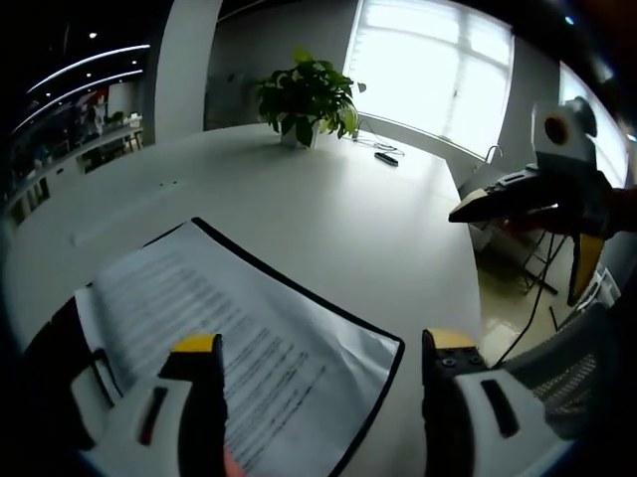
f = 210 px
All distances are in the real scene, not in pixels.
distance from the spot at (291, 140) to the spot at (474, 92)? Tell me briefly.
I get 206.1 cm.
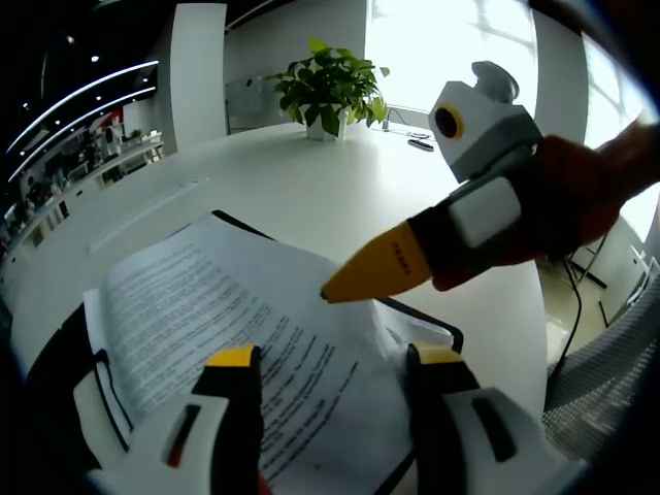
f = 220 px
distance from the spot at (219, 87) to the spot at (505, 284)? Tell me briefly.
I get 308.5 cm.
